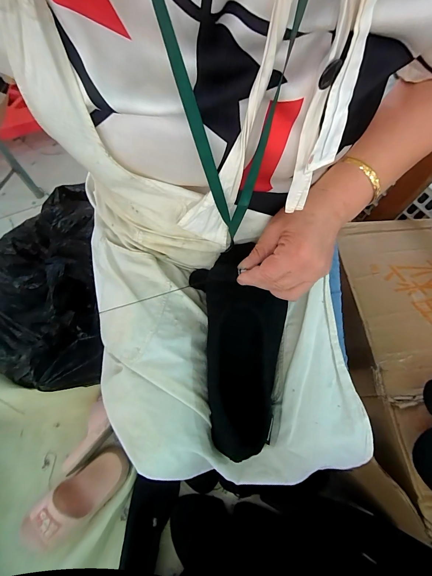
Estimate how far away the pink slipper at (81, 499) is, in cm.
60.2
